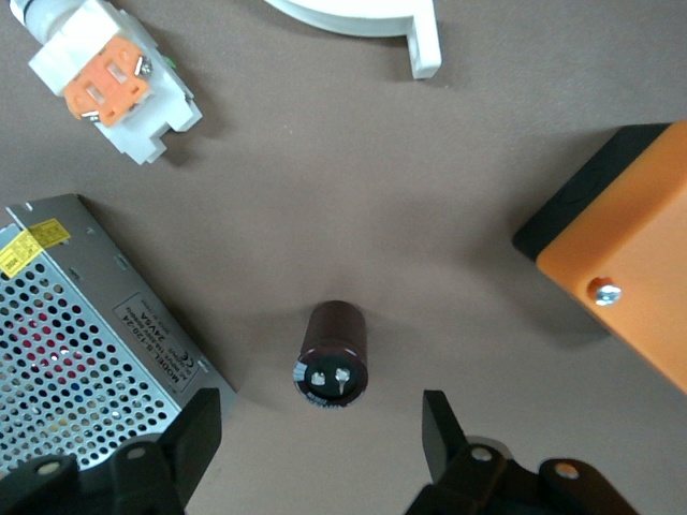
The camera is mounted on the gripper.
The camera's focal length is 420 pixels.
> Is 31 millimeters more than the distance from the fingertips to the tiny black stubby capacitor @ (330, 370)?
Yes.
